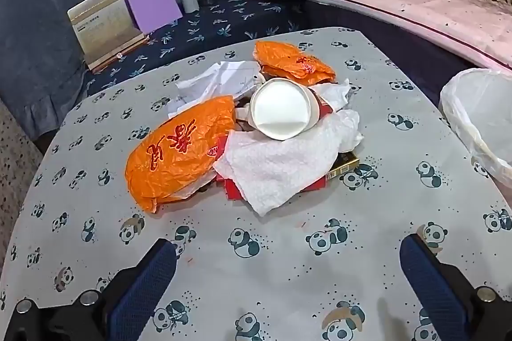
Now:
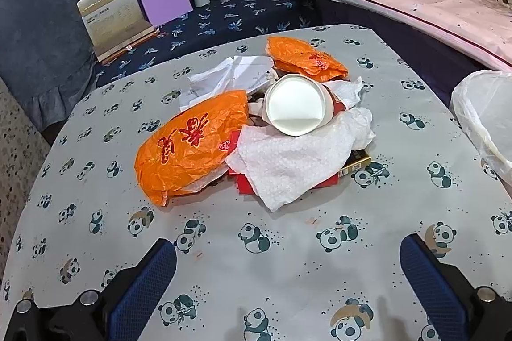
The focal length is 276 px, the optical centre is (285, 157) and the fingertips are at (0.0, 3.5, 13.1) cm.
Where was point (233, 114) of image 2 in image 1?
[220, 119]
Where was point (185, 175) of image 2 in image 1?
[173, 181]
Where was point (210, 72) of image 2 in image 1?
[198, 78]
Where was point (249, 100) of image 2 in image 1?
[236, 105]
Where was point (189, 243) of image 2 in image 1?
[180, 249]
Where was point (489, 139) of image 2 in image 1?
[479, 138]
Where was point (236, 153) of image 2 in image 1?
[224, 159]
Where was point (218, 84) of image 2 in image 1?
[206, 90]
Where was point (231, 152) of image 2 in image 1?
[218, 158]
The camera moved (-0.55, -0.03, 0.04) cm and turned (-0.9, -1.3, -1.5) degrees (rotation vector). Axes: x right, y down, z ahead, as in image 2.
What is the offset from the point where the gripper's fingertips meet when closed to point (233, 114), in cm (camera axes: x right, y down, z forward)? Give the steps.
Same point in image 1: (220, 119)
Lens distortion: small
With the camera's turn undone = (220, 119) rotated by (0.9, 1.3, 1.5) degrees = (228, 113)
Shift in x = 228 − 233 = -5 px, too small to triangulate
Depth by eye ≈ 26.1 cm
Right of the camera ≈ -5.1 cm
Down from the camera ≈ -4.2 cm
Offset = (right, down, depth) − fingertips = (-5.1, -4.2, 26.1) − (0.0, 3.5, 13.1) = (-5.1, -7.7, 13.0) cm
Would the fingertips close on that exact spot? no
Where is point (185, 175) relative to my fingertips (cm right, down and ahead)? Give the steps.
Same point in image 1: (173, 181)
Lens distortion: small
With the camera's turn undone = (173, 181) rotated by (0.9, 1.3, 1.5) degrees = (180, 174)
Shift in x = 180 − 185 = -5 px, too small to triangulate
Depth by eye ≈ 24.9 cm
Right of the camera ≈ -9.6 cm
Down from the camera ≈ 1.7 cm
Offset = (right, down, depth) − fingertips = (-9.6, 1.7, 24.9) − (0.0, 3.5, 13.1) = (-9.6, -1.8, 11.8) cm
Would the fingertips close on that exact spot? no
